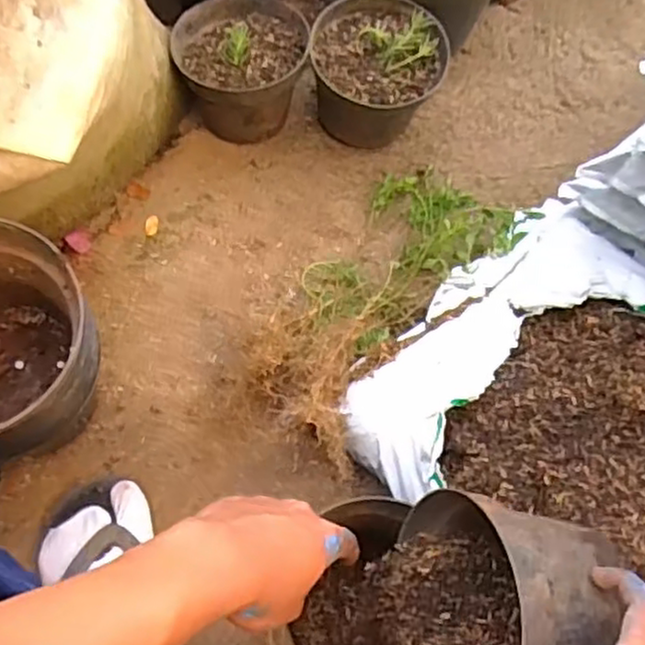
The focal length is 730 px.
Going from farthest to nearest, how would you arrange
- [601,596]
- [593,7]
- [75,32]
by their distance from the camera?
[593,7] > [75,32] > [601,596]

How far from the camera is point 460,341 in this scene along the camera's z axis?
70.7 cm

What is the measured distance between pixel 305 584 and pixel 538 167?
2.025 ft

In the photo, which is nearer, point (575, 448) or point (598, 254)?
point (575, 448)

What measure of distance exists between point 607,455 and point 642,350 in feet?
0.409

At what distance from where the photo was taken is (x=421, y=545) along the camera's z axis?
55.6 centimetres

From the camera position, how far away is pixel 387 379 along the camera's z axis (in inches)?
27.25

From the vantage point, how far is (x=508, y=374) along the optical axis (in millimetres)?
683

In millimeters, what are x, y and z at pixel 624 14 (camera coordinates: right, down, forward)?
(391, -400, 980)

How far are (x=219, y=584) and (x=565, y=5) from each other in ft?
2.949

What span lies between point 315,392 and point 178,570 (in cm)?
33.6

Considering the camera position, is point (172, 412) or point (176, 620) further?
point (172, 412)

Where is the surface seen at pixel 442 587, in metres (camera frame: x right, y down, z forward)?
(0.089, 0.198, 0.543)

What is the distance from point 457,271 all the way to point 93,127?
0.385 meters

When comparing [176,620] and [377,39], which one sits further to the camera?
[377,39]

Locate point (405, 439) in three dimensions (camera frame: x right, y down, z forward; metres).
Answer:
(0.075, 0.106, 0.663)

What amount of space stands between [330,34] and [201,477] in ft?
1.612

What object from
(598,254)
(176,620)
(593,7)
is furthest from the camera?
(593,7)

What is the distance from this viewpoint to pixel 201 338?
75.7 centimetres

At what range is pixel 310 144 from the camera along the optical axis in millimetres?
856

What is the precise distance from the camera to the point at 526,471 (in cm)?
62.2

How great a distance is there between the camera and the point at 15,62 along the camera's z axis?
1.930 ft

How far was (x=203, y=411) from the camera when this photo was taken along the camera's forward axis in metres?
0.723
